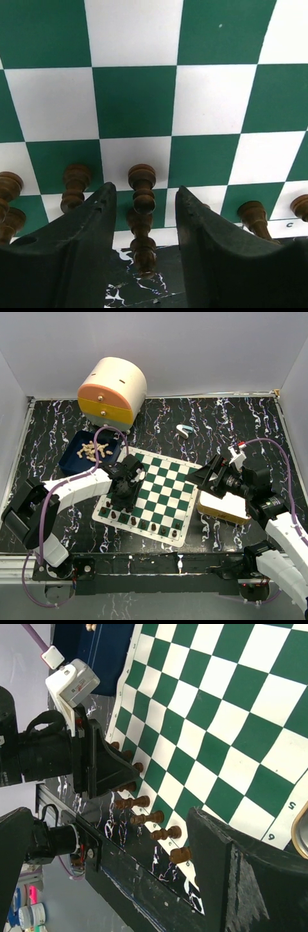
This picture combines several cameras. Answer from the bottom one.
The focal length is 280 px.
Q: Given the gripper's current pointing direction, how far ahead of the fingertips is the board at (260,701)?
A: 14 centimeters
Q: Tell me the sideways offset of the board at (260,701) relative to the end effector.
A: 14 centimeters right
